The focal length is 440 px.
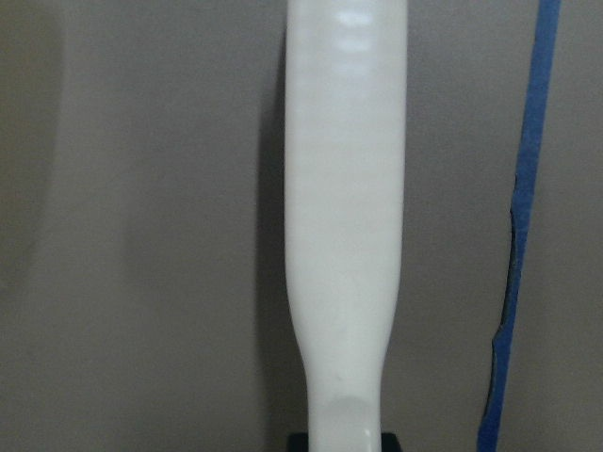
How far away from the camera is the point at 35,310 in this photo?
0.23m

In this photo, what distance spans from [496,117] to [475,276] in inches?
3.07

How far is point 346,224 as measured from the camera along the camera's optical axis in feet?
0.40

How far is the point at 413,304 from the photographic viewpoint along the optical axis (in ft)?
0.71

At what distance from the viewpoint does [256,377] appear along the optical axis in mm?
223

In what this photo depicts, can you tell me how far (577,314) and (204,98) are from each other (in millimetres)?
212

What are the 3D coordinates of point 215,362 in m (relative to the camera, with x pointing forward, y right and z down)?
(0.223, -0.045, 0.071)

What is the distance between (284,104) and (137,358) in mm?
149

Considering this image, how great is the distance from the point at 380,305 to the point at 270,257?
0.10 meters

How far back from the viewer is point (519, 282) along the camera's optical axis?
21.5 centimetres

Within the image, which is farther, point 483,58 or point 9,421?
point 9,421

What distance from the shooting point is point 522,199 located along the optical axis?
0.696 ft

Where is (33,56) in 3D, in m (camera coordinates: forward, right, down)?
(0.216, -0.134, -0.084)

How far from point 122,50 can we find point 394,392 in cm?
21.8

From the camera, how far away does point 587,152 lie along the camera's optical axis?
20.9 centimetres

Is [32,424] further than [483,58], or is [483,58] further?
[32,424]

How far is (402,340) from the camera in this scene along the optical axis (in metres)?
0.22

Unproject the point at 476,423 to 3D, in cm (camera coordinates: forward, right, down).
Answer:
(22.0, 8.8, 10.1)

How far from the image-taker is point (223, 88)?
214mm
